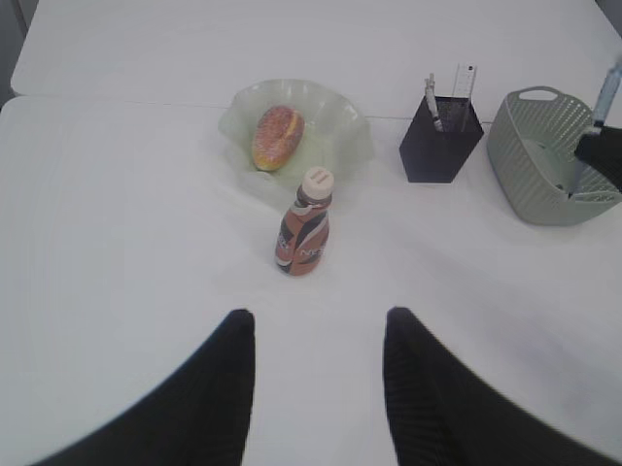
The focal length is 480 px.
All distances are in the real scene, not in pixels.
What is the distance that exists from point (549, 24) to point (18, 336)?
1.123 m

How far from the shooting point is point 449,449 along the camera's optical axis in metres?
0.070

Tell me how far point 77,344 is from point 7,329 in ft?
0.242

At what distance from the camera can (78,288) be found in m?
0.545

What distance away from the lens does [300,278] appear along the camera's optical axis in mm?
598

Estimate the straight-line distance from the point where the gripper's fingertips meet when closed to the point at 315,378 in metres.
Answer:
0.436

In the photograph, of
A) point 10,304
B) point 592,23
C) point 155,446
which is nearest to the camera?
point 155,446

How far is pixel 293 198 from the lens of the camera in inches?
25.96

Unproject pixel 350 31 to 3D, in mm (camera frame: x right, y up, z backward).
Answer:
(73, 354, -914)

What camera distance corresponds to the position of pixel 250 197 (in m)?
0.656

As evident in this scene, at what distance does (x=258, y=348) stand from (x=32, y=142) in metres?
0.416

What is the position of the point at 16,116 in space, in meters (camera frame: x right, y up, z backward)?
(-0.410, 0.139, -0.669)

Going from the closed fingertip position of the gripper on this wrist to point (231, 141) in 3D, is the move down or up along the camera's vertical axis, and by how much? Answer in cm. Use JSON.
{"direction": "up", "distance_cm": 13.7}

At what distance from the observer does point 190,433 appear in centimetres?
6.8

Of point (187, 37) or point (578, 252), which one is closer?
point (578, 252)

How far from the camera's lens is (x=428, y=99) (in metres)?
0.657

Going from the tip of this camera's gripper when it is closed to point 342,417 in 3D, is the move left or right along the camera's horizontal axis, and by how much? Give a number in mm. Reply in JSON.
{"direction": "right", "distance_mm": 30}

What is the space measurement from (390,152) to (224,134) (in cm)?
26.0

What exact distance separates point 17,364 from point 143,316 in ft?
0.414

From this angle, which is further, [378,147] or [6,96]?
[6,96]

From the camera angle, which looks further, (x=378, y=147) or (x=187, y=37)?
(x=187, y=37)

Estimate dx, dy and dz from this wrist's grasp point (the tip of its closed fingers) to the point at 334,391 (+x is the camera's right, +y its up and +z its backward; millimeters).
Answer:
(23, -159, -405)

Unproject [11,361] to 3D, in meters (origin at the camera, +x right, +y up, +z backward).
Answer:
(-0.305, -0.147, -0.490)

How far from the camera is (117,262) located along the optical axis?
57.0 centimetres

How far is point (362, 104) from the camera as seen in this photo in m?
0.803

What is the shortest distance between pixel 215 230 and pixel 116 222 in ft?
0.398

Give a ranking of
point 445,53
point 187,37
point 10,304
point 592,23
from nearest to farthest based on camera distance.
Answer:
point 10,304, point 187,37, point 445,53, point 592,23
